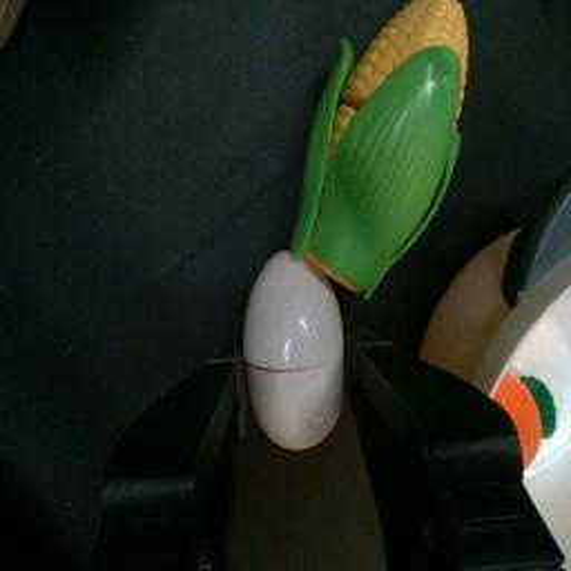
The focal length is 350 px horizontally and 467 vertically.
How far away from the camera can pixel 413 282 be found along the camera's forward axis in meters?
0.145

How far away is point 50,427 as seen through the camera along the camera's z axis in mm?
155

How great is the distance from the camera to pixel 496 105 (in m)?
0.131

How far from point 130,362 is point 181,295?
33 millimetres

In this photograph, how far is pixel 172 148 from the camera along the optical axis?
0.430 ft

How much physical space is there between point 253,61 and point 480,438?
0.371ft

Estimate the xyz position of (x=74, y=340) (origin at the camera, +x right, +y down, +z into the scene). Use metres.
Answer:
(-0.090, 0.016, 0.147)

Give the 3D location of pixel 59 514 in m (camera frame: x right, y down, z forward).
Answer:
(-0.108, 0.081, 0.165)

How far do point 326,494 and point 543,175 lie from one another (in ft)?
0.455

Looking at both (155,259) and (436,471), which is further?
(155,259)

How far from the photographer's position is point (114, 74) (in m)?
0.125

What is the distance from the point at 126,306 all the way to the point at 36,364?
0.045m

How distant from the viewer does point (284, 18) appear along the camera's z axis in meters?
0.123

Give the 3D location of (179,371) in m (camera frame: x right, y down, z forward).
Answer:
(-0.046, 0.027, 0.151)

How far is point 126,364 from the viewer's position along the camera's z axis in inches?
5.89

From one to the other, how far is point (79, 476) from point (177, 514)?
0.402 feet

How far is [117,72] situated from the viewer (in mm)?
125

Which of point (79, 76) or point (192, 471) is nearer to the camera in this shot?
point (192, 471)

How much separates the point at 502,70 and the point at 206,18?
10.9 centimetres

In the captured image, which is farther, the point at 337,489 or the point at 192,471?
the point at 337,489

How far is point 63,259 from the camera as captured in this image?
0.139 meters
